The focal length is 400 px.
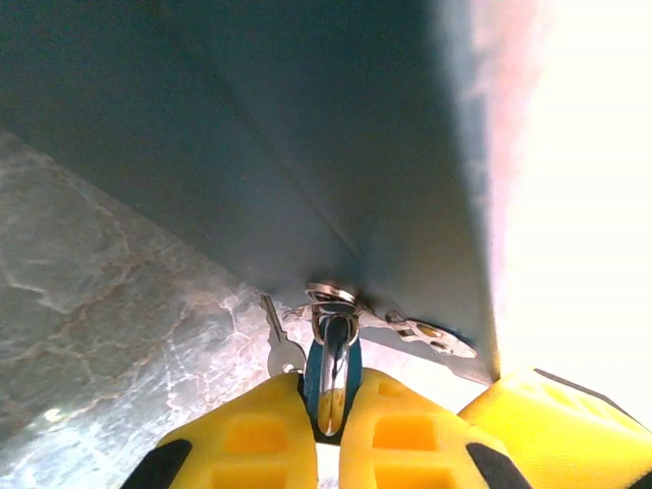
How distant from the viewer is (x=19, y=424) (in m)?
0.075

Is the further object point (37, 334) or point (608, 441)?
point (608, 441)

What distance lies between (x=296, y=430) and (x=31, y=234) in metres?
0.058

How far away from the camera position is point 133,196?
0.076 meters

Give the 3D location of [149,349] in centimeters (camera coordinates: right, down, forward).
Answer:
(-4.2, 2.6, 9.8)

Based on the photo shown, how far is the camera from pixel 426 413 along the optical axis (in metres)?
0.071

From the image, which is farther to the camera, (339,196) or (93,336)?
(93,336)

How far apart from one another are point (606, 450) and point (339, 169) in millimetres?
121

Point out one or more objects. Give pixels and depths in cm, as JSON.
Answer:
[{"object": "rigid padlock", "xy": [332, 358], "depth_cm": 7.5}]

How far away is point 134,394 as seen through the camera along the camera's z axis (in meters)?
0.096

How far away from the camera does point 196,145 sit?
0.052m

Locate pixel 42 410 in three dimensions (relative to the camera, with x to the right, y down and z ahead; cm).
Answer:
(-5.5, 3.2, 7.8)

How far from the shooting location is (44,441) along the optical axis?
80mm

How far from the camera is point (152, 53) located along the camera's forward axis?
0.040m

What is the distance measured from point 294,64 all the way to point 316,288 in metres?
0.055

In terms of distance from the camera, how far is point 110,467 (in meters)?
0.094
